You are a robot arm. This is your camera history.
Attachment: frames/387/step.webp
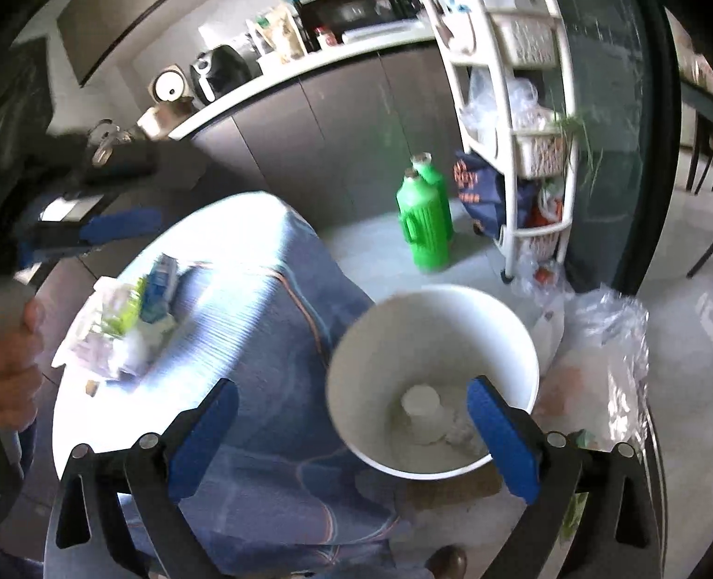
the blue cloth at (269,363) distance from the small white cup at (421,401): 20.0 cm
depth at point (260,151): 101.4 cm
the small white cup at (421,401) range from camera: 32.4 cm
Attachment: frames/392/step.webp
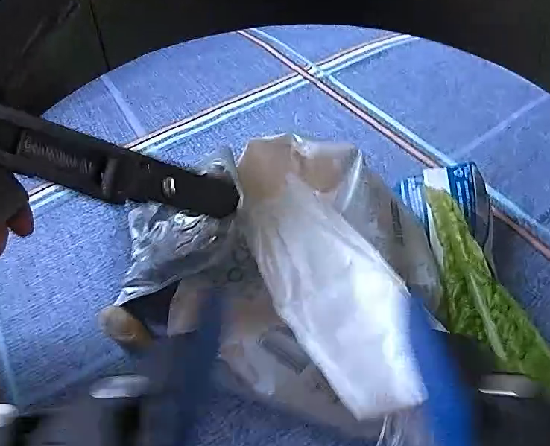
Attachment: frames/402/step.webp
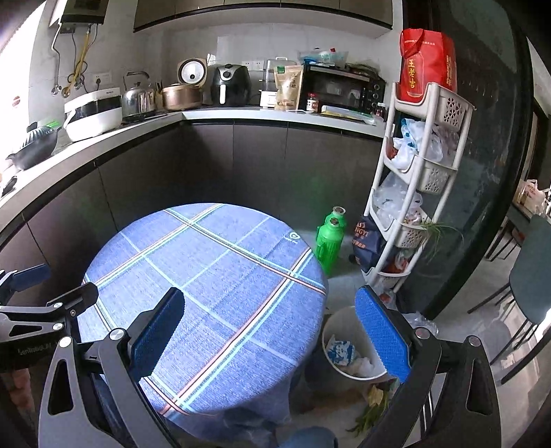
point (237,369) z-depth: 26.0 cm
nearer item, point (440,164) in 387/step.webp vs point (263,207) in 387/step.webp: Point (263,207) in 387/step.webp
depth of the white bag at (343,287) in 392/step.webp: 17.5 cm
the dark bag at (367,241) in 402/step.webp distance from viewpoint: 100.0 cm
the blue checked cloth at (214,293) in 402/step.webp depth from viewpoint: 37.5 cm
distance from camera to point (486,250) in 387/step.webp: 93.9 cm
